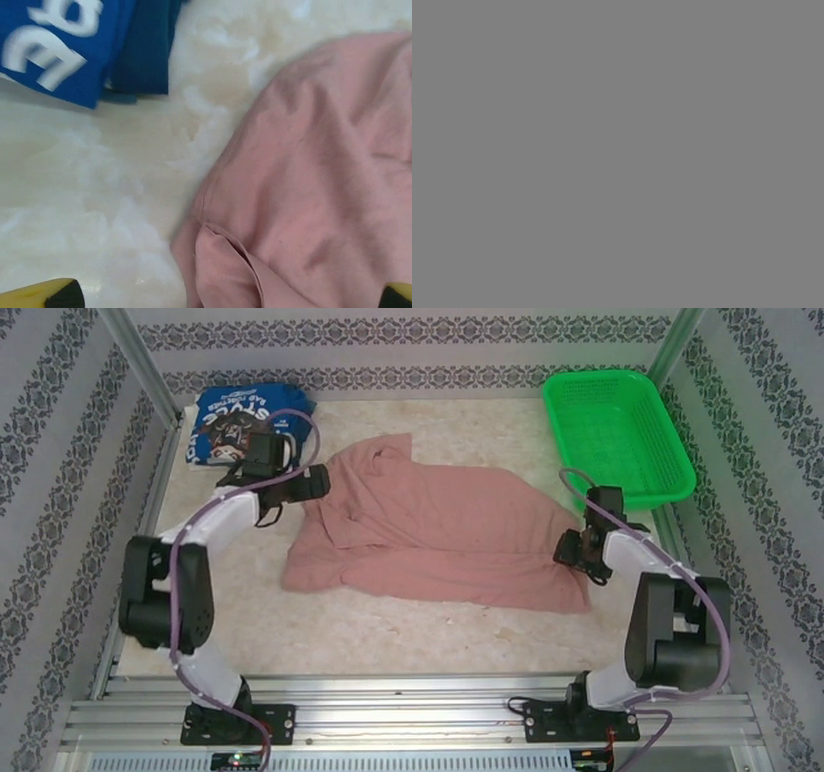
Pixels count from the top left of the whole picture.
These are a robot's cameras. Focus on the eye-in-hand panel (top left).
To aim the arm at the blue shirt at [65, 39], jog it 8.4 centimeters left and 7.3 centimeters up.
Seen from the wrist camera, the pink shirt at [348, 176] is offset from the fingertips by 7.7 centimeters right.
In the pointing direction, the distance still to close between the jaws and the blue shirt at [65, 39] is 9.8 centimeters.
